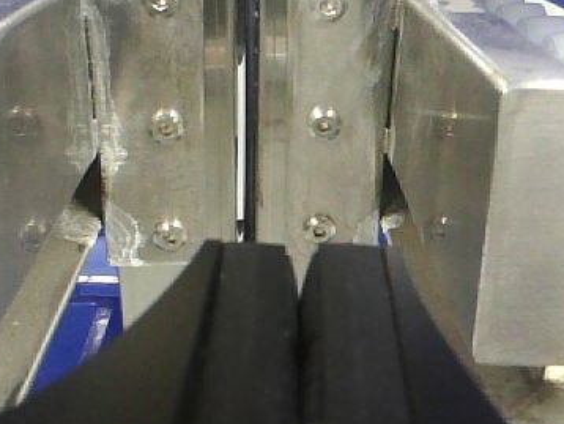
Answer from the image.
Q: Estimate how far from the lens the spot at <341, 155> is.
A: about 286 millimetres
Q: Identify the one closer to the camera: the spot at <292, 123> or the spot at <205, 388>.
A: the spot at <205, 388>
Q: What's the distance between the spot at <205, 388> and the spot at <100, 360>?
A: about 11 millimetres
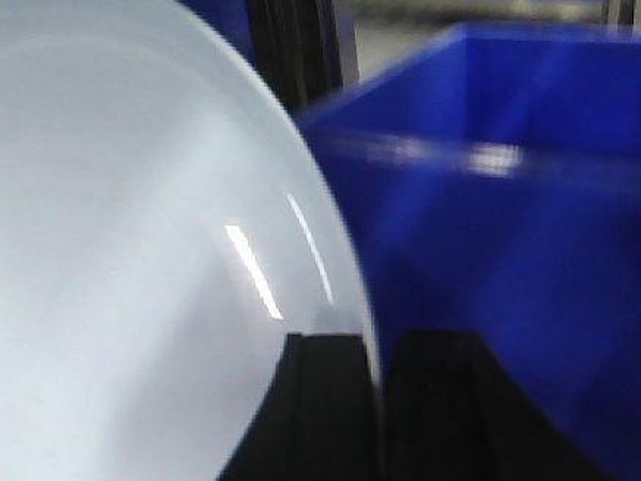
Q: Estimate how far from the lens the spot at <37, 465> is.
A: about 186 millimetres
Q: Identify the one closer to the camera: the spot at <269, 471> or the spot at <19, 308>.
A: the spot at <269, 471>
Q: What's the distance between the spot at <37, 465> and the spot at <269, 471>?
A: about 120 millimetres
